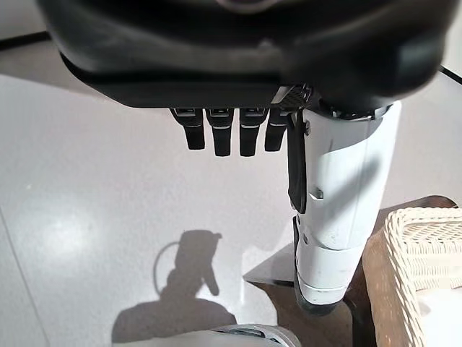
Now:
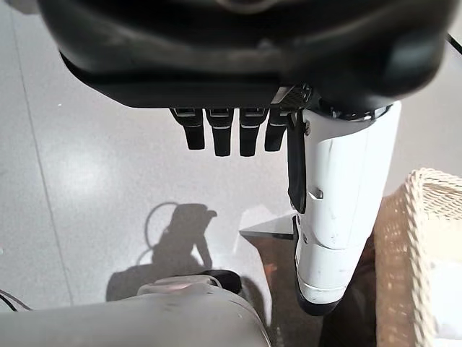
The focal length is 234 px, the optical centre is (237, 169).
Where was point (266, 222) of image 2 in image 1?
[267, 260]
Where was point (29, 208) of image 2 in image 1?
out of view
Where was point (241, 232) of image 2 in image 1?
[244, 278]
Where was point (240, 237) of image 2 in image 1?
[244, 284]
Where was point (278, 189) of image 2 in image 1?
[271, 223]
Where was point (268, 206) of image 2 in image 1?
[266, 243]
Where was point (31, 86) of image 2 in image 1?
out of view
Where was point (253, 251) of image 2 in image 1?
[261, 296]
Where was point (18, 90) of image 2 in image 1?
out of view
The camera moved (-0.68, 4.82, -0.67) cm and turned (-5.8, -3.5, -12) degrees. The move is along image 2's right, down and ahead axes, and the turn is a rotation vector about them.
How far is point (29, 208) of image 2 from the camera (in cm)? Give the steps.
In image 1: out of view, so can't triangulate
Depth by eye ~ 52.7 cm
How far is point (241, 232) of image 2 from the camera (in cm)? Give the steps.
In image 1: (244, 278)
Lens distortion: small
Corrected for the turn = (244, 278) rotated by (5.8, 3.5, 12) degrees = (238, 251)
Shift in y = 251 - 232 = 19 px
Pixels from centre = 251 - 169 = 82 px
Depth = (focal length * move down - pixels from centre * move ahead) / shift = (234 * 4.82 - 82 * (-0.67)) / 19 = (1127.88 - (-54.94)) / 19 = 1182.82 / 19 = 62.3 cm
